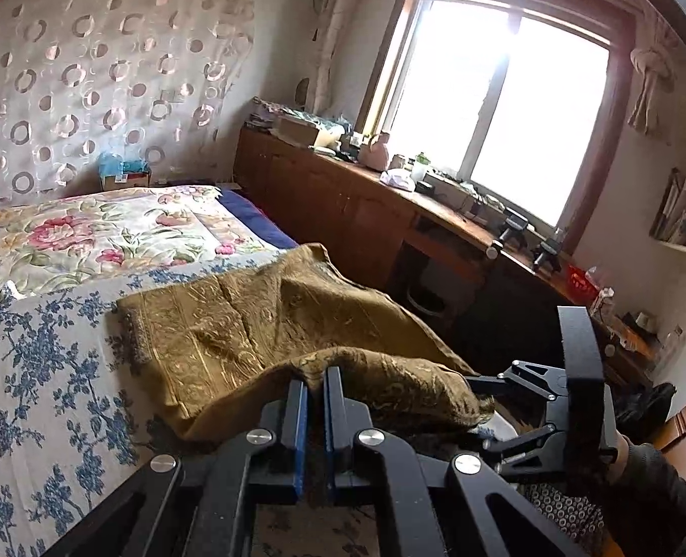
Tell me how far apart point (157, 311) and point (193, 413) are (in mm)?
125

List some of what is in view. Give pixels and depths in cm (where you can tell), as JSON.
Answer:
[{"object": "blue-floral white bedsheet", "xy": [37, 365]}, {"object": "golden-brown patterned woven cloth", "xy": [243, 335], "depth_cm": 28.2}]

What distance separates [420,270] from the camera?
1.565m

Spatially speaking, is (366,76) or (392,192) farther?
(366,76)

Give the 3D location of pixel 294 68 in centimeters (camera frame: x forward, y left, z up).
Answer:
(194.4, 32.1, 159.6)

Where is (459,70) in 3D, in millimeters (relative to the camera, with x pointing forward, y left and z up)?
(1459, -714, 1240)

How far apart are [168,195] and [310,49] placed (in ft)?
5.145

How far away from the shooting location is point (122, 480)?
0.455 feet

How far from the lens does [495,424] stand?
0.311 m

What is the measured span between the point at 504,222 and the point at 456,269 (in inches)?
12.84

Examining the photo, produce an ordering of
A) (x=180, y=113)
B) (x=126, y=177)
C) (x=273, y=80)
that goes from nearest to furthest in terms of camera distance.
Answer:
1. (x=126, y=177)
2. (x=180, y=113)
3. (x=273, y=80)

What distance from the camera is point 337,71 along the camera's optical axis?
5.968ft

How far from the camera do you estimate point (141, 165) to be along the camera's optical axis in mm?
1475

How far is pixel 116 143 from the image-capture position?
136.4 centimetres

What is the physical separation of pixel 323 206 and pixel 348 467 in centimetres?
163.9

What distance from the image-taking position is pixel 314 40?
69.87 inches

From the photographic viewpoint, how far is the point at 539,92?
1197mm

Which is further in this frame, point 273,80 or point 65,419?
point 273,80
